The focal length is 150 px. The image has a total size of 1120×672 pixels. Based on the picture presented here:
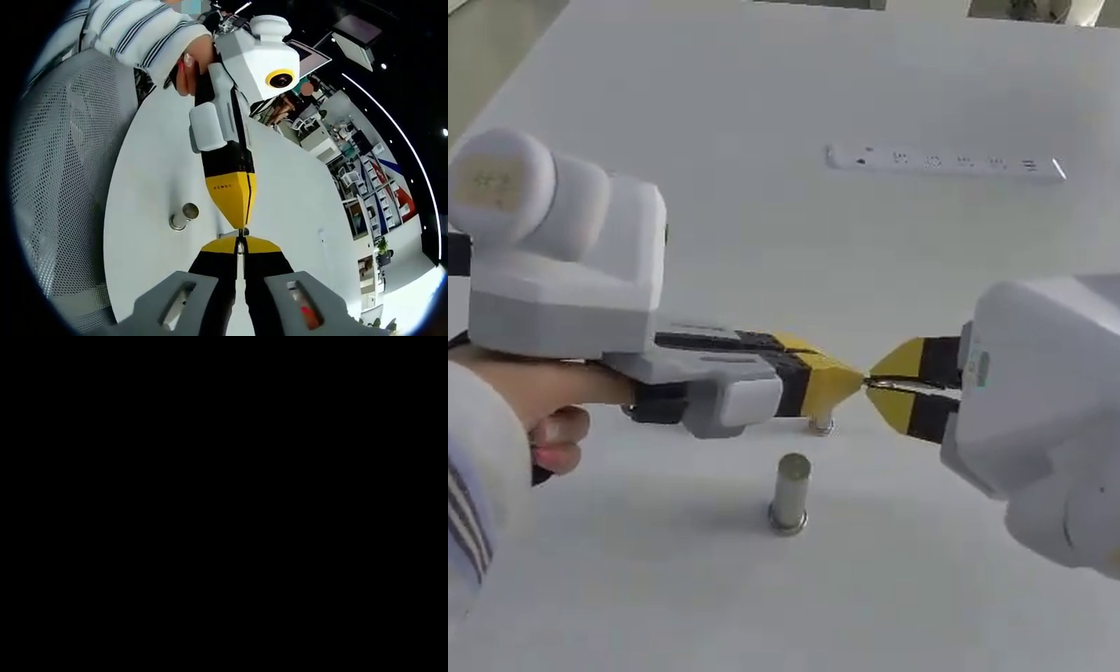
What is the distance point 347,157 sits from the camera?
3.146 meters

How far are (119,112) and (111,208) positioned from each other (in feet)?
0.562

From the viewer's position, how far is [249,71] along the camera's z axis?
0.323ft

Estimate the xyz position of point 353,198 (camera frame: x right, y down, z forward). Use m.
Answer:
(2.316, 0.538, 2.145)

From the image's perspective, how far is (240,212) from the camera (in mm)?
101

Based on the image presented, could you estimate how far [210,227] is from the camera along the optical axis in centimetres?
22.6

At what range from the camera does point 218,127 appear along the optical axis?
9.1 cm

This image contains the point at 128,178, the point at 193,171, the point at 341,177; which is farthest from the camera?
the point at 341,177

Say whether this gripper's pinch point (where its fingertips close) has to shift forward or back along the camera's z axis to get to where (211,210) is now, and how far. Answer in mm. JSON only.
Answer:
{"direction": "forward", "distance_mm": 119}

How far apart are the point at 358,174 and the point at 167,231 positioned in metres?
4.889

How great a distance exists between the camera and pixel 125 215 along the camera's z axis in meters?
0.155

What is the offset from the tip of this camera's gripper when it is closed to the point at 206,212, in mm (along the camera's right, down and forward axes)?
(-49, 6, 111)

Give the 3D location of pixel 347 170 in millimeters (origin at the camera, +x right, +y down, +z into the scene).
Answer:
(3605, -52, 3679)

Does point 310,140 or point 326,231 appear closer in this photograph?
point 326,231

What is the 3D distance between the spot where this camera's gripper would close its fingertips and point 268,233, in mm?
194

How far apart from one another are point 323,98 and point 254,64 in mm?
6091

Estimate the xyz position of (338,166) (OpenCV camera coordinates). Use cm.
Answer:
(322.3, -13.7, 373.3)

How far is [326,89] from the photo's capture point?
4.189m

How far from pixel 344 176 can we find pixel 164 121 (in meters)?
4.545

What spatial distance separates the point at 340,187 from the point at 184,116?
464.1 cm

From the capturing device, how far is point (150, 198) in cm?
19.1

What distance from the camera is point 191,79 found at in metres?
0.113

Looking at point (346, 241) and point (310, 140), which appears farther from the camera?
point (310, 140)

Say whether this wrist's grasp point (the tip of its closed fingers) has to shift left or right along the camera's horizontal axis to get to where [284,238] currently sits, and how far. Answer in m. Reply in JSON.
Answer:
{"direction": "right", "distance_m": 0.117}

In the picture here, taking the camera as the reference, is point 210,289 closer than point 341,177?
Yes

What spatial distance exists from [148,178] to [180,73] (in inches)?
6.35

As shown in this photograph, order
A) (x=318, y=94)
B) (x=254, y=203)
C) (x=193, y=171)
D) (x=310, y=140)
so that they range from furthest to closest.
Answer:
(x=318, y=94) > (x=310, y=140) > (x=254, y=203) > (x=193, y=171)
